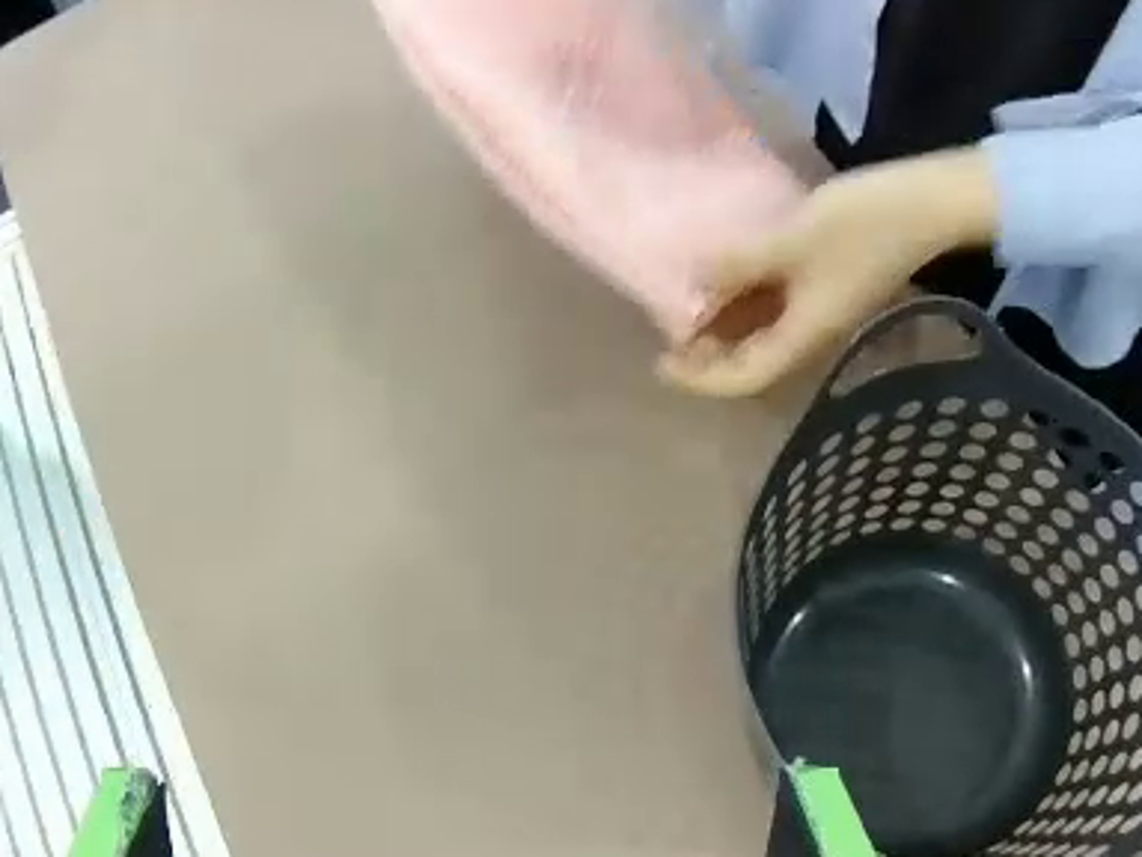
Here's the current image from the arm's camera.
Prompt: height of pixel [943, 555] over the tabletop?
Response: approximately 2.3 cm

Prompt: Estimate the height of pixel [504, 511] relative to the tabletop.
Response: approximately 0.0 cm

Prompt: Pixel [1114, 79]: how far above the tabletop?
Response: approximately 24.0 cm

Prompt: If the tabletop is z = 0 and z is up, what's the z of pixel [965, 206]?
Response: approximately 22.5 cm

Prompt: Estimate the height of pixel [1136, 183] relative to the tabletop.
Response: approximately 24.7 cm

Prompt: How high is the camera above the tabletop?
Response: approximately 64.4 cm

